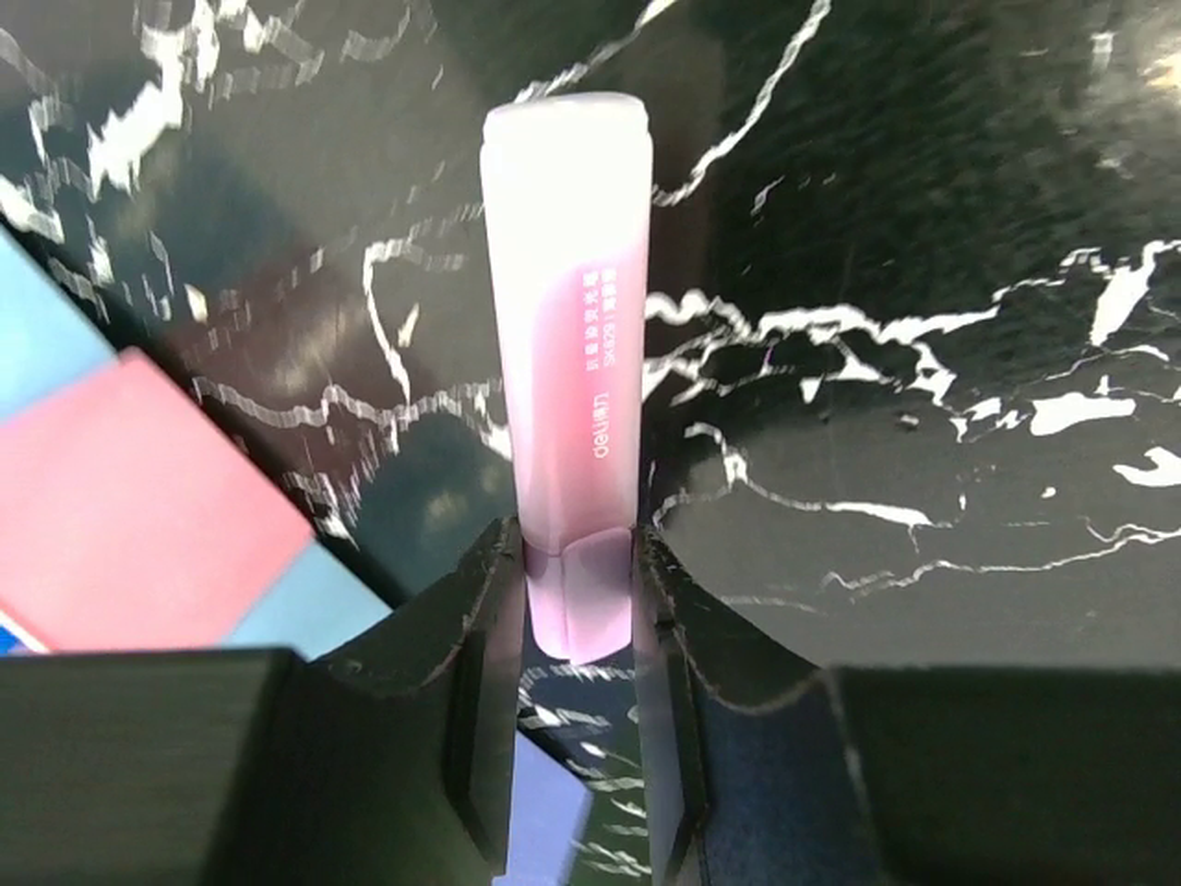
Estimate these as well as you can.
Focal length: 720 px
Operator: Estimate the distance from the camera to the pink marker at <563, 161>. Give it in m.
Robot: 0.09 m
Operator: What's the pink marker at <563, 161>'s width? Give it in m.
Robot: 0.02 m
